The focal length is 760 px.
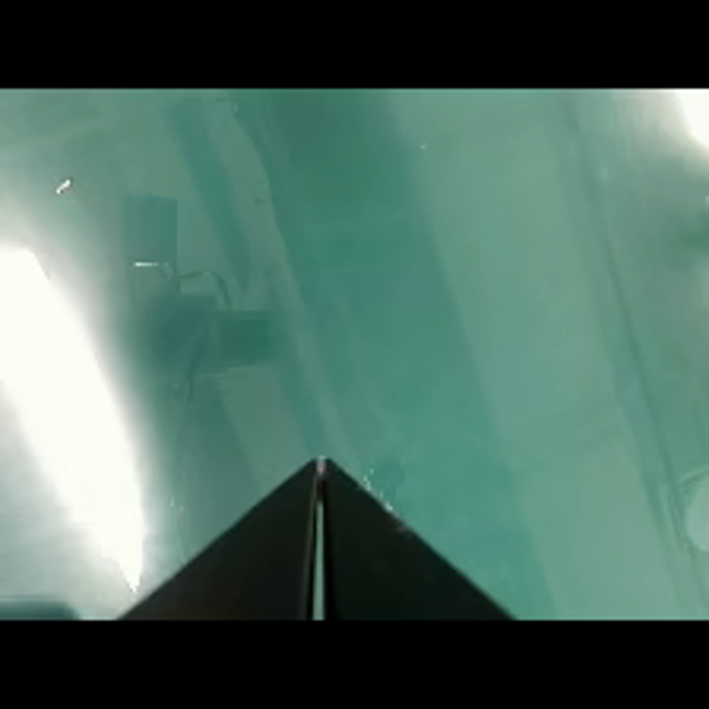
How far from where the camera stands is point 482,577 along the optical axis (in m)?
0.347

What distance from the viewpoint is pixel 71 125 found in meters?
0.281

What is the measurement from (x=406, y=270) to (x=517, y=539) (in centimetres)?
13.5

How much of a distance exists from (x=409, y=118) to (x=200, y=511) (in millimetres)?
180

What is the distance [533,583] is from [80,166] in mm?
265

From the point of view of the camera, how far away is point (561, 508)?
0.347 metres

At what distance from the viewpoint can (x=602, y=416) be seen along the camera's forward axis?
342mm

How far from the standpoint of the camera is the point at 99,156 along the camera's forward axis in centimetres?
28.3

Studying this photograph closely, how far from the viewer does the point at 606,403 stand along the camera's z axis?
34.1 centimetres

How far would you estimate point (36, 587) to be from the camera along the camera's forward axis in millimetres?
302

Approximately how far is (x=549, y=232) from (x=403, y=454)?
112 mm

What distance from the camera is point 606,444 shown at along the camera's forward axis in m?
0.345

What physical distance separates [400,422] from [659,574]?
0.154 m

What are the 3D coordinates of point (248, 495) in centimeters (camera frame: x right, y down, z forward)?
(-3.4, 5.3, 31.6)

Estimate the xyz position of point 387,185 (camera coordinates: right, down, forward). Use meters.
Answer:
(0.023, -0.073, 0.304)

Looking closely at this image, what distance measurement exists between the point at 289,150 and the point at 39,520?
174 mm

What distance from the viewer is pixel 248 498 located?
12.44 inches

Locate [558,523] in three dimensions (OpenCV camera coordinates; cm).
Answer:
(10.5, 7.2, 34.8)
